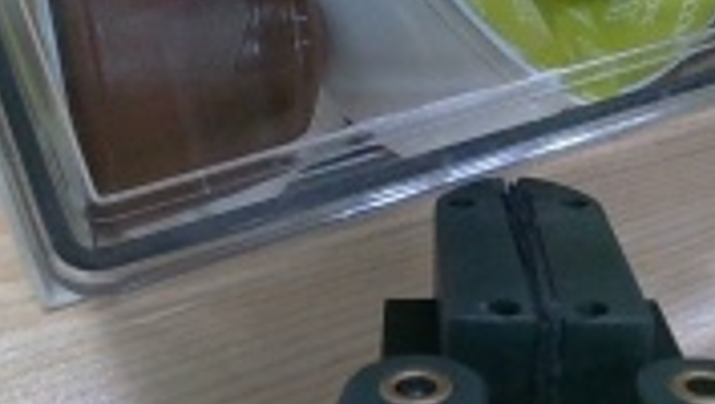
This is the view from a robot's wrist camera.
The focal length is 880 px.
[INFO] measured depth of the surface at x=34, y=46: 93 millimetres.
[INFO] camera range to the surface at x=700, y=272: 190 millimetres.
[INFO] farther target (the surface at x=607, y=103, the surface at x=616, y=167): The surface at x=616, y=167.
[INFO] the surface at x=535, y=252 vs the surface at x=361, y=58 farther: The surface at x=361, y=58.
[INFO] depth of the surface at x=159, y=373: 166 millimetres.
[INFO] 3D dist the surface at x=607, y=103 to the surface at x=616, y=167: 101 millimetres.
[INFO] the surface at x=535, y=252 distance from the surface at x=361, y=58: 40 millimetres.
